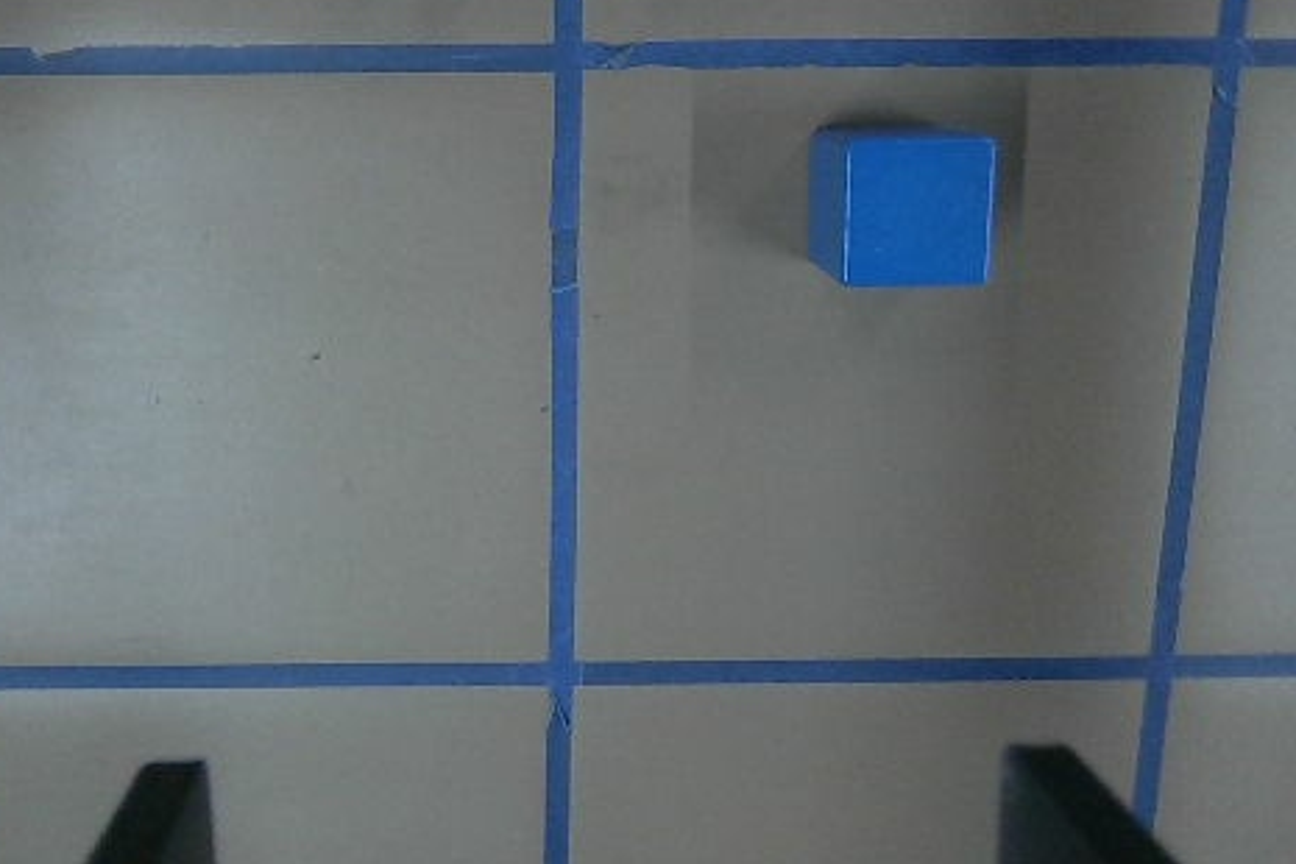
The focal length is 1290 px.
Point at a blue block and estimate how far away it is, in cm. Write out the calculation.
Location: (901, 196)
Edge pixels: (812, 206), (993, 206)
Size in pixels = 993 - 812 = 181 px
True size ≈ 6.0 cm
Distance = focal length × true size / size in pixels = 1290 × 6.0 / 181 = 42.8 cm
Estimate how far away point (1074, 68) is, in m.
0.46
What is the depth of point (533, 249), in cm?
47.5
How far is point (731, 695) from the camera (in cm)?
51.4
